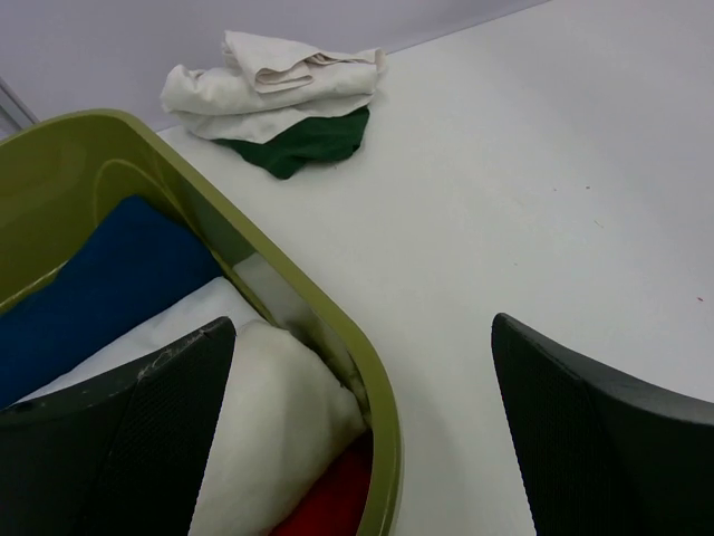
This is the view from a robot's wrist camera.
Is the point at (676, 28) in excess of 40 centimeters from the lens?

yes

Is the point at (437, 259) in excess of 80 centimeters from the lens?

no

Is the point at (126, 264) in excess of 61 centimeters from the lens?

no

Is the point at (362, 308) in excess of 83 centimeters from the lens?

no

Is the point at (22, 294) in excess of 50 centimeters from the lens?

no

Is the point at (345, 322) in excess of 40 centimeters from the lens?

no

